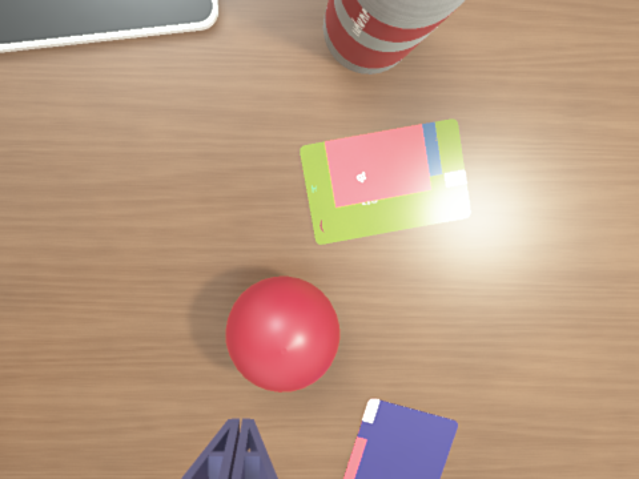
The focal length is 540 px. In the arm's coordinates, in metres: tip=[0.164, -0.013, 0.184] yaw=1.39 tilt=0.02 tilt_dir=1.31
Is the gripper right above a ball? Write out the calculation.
Ball: at (282, 334)
Where the gripper would land: (256, 312)
Gap right in the image ≈ 0.012 m
Gap up in the image ≈ -0.008 m
Image right, in the arm's axes = (cos(yaw), sin(yaw)) = (cos(1.39), sin(1.39)) = (0.180, 0.984)
Image up, in the arm's axes = (-sin(yaw), cos(yaw)) = (-0.984, 0.180)
Move = gap right * image right + gap up * image up = 0.012 * (0.180, 0.984) + (-0.008) * (-0.984, 0.180) = (0.010, 0.010) m
Goal = tip + move = (0.164, -0.013) + (0.010, 0.010) = (0.174, -0.003) m
Distance to move = sqrt(0.010^2 + 0.010^2) = 0.014 m
Lined up (within 0.02 m)? 0.014 < 0.02, so yes
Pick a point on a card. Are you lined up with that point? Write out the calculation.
Card: at (385, 181)
Where the gripper would land: (256, 312)
Gap right in the image ≈ 0.067 m
Gap up in the image ≈ 0.060 m
Image right, in the arm's axes = (cos(yaw), sin(yaw)) = (cos(1.39), sin(1.39)) = (0.180, 0.984)
Image up, in the arm's axes = (-sin(yaw), cos(yaw)) = (-0.984, 0.180)
Move = gap right * image right + gap up * image up = 0.067 * (0.180, 0.984) + 0.060 * (-0.984, 0.180) = (-0.047, 0.077) m
Goal = tip + move = (0.164, -0.013) + (-0.047, 0.077) = (0.117, 0.064) m
Distance to move = sqrt((-0.047)^2 + 0.077^2) = 0.090 m
Lined up (within 0.02 m)? 0.090 >= 0.02, so no
